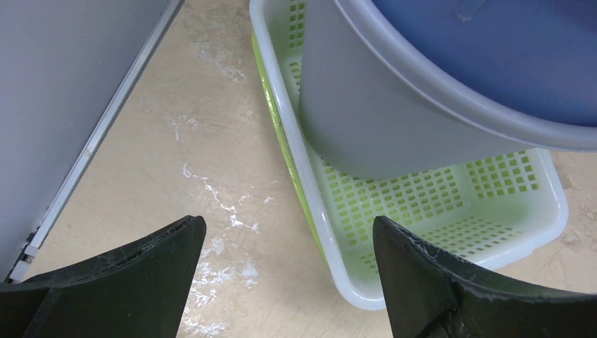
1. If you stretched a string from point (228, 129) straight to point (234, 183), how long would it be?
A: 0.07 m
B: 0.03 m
A
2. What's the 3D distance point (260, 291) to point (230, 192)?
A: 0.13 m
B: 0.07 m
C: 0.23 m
A
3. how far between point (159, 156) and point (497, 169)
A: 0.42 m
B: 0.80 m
A
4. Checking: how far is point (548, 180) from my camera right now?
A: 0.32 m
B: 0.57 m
A
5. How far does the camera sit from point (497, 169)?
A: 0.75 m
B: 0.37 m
B
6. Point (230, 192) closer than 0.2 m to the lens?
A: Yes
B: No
B
